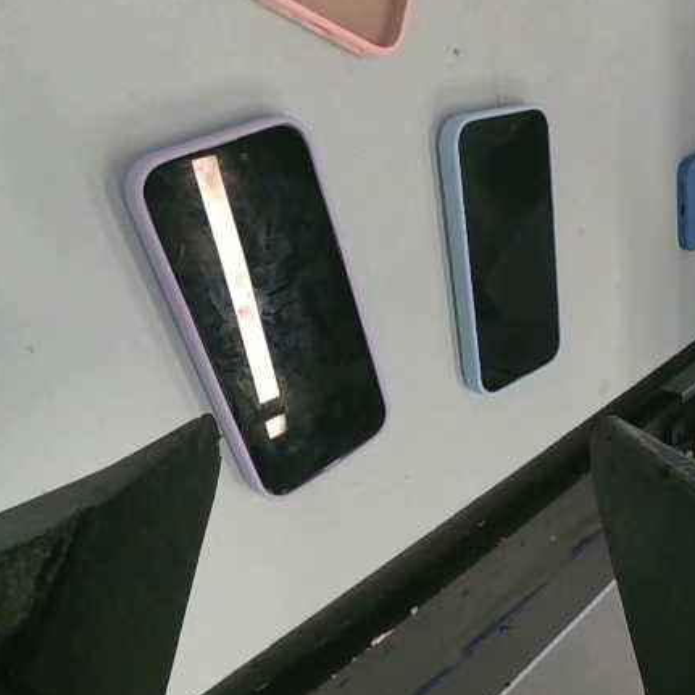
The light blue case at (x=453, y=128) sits eight inches from the gripper's fingertips.
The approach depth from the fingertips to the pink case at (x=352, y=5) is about eight inches.
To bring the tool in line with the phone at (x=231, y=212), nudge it left.
